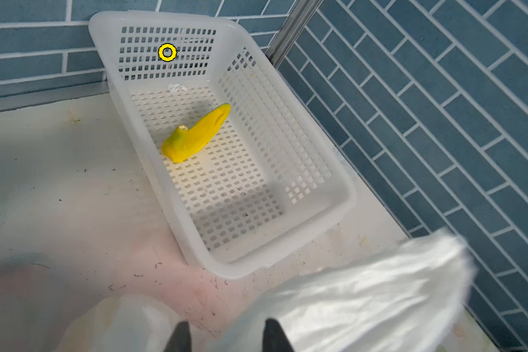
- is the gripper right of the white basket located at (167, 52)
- yes
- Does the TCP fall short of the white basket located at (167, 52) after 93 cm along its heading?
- no
